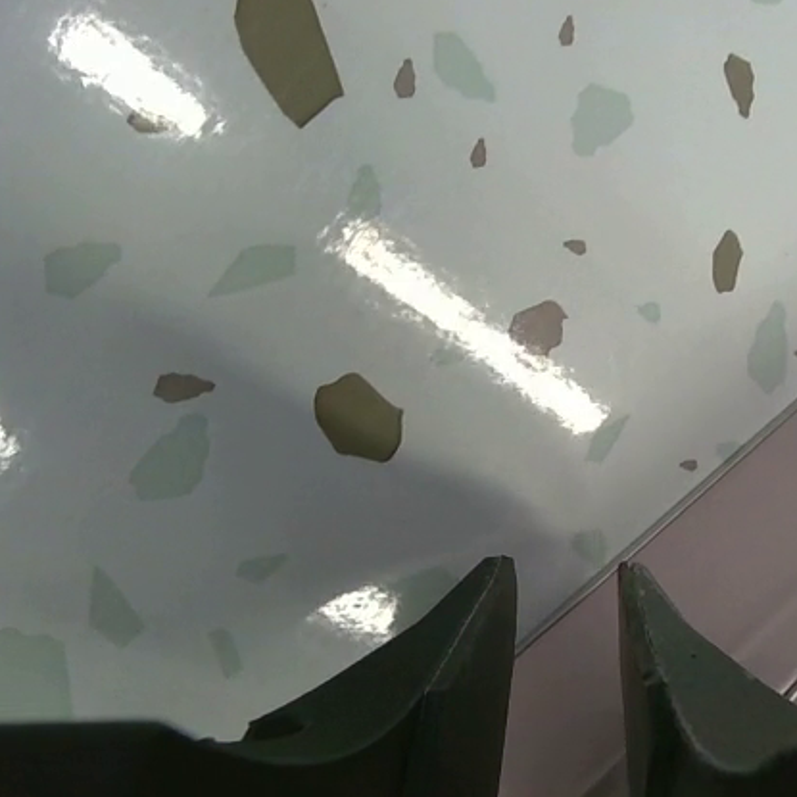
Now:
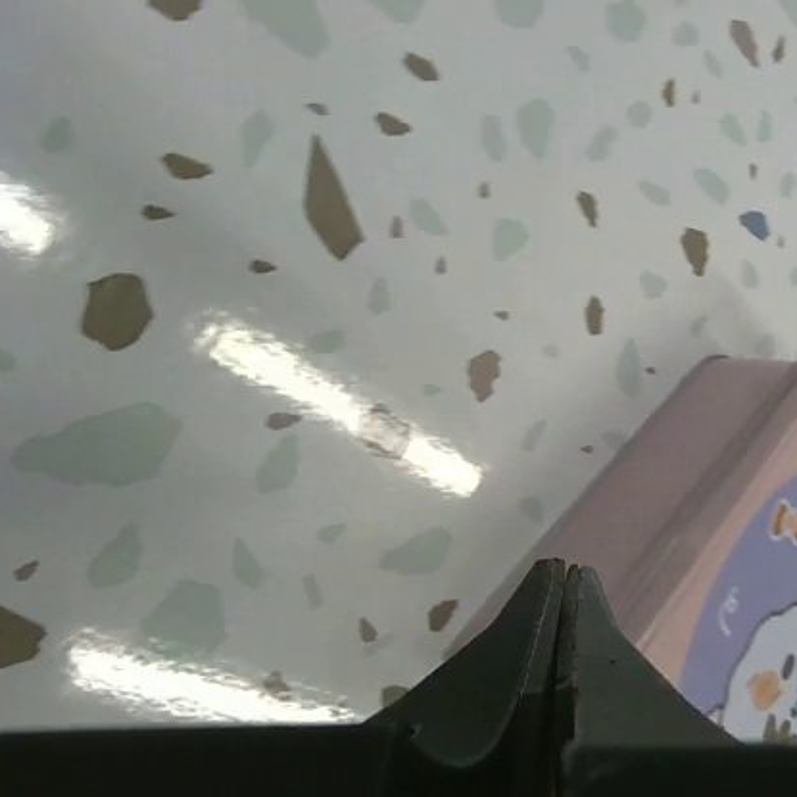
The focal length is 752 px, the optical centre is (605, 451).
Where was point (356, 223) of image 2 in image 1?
[333, 64]
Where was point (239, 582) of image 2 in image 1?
[98, 637]
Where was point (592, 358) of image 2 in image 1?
[715, 327]
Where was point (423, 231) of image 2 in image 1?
[453, 90]
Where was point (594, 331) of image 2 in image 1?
[723, 286]
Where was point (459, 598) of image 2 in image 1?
hidden
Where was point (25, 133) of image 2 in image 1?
out of view
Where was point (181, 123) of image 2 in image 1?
out of view
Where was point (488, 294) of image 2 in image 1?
[557, 210]
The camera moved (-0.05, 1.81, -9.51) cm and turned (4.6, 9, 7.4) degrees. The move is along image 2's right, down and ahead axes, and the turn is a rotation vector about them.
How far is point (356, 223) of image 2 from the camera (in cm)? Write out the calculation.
Same point in image 1: (333, 64)
Lens distortion: small
Without the rotation = (333, 64) rotated by (-4.6, -9, -7.4) degrees = (156, 158)
Disparity in x = 156 - 356 = -200 px
Pixels from centre = 156 - 605 = -449 px
Depth = (focal length * move right - pixels from centre * move ahead) / disparity = (752 * (-0.05) - (-449) * (-9.51)) / (-200) = (-37.6 - 4269.99) / (-200) = -4307.59 / (-200) = 21.5 cm
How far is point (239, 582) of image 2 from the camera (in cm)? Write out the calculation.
Same point in image 1: (98, 637)
Lens distortion: too large to triangulate
Depth by eye: about 20.5 cm
